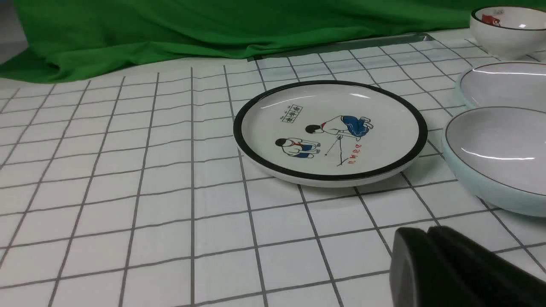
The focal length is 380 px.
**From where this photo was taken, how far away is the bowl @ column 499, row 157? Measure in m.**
Somewhere near 0.361 m.

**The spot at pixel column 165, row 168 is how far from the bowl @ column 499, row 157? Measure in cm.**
Best guess: 31.4 cm.

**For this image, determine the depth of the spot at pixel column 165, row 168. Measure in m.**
0.369 m from the camera.

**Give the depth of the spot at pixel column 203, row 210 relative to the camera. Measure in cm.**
Roughly 32.1 cm from the viewpoint.

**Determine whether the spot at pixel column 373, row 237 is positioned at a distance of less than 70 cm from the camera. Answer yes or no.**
Yes

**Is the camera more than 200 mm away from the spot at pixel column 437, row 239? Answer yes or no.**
No

